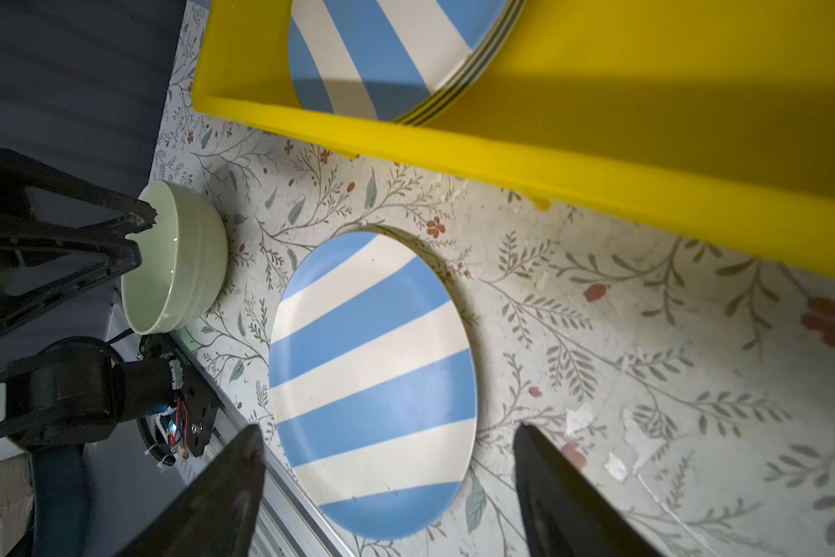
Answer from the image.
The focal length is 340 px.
- Advance the TCP 10 cm along its approach direction: would it remain short of the pale green bowl seen at (183, 283)?
[A] Yes
[B] No
- [A] Yes
- Move the end effector until it points at the yellow plastic bin seen at (684, 93) — how far in each direction, sideways and vertical?
[A] 13.8 cm to the right, 7.7 cm up
[B] 13.8 cm to the left, 7.7 cm down
[C] 13.8 cm to the left, 7.7 cm up
[D] 13.8 cm to the right, 7.7 cm down
- [A] 13.8 cm to the right, 7.7 cm up
- Should the TCP slide left or right to align with the pale green bowl seen at (183, 283)?
[A] left
[B] right
- [A] left
